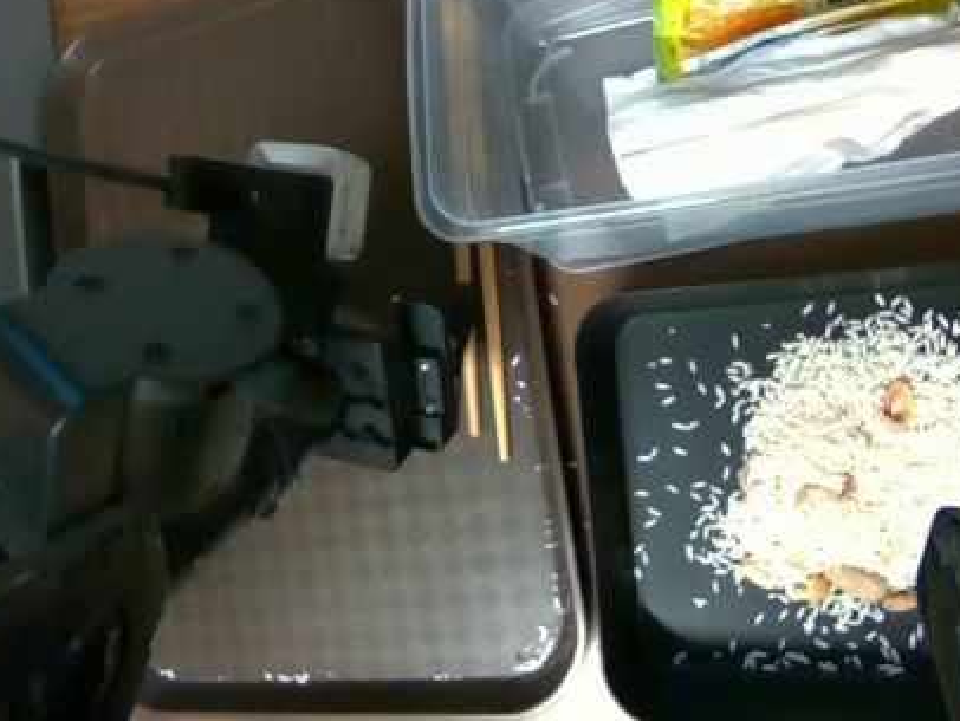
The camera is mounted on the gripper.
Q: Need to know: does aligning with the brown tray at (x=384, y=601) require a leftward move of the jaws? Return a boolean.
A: true
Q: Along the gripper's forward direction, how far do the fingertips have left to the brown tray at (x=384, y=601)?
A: I'd say 22.6 cm.
